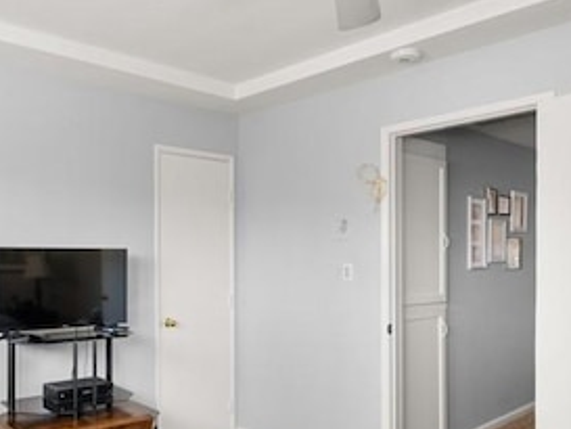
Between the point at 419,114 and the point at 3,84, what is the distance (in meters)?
2.27

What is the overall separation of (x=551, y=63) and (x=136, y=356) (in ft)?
9.06

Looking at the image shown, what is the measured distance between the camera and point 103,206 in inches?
141

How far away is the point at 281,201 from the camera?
13.6 ft

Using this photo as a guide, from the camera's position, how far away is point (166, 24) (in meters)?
3.03

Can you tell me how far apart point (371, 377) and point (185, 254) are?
1.47 m

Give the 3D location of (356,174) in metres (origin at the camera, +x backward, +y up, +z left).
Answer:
(-3.75, 0.22, -0.41)

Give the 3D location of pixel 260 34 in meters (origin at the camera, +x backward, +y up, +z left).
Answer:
(-3.23, 0.91, 0.15)

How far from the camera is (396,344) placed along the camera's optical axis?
11.7 feet

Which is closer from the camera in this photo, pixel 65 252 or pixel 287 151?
pixel 65 252

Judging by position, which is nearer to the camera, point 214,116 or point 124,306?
point 124,306

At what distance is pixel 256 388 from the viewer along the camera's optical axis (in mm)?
4187

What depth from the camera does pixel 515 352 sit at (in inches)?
200

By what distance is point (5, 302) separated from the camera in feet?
9.20

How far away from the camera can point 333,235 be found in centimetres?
385

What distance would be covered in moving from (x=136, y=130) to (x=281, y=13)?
4.27 ft

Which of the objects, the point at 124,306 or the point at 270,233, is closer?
the point at 124,306

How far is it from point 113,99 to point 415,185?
199 centimetres

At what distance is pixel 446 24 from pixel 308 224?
1.48 meters

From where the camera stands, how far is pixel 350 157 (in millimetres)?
3803

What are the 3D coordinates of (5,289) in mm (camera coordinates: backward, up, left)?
(-2812, -375, 1399)
